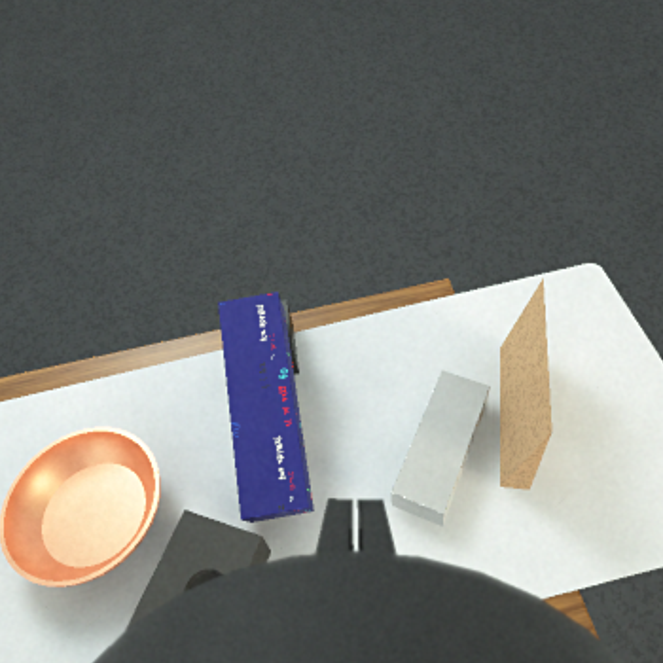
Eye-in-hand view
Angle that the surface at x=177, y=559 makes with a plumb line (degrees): 90
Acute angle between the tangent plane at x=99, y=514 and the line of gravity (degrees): 90
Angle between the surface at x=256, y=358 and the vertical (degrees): 74
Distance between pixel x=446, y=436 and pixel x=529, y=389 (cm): 7.0
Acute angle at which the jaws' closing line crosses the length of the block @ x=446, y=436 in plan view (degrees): 66
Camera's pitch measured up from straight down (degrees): 36
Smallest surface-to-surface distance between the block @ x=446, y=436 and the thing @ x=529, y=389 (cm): 1.0
